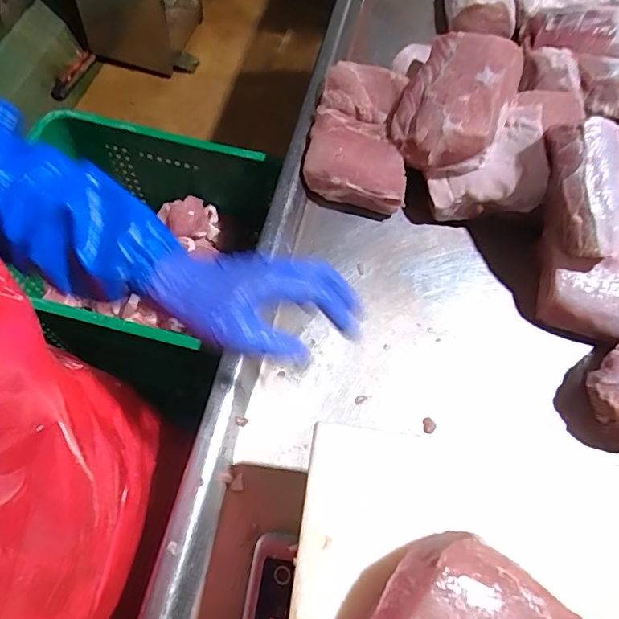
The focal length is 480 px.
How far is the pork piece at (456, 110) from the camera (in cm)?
62.1
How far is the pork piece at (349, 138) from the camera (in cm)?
67.8
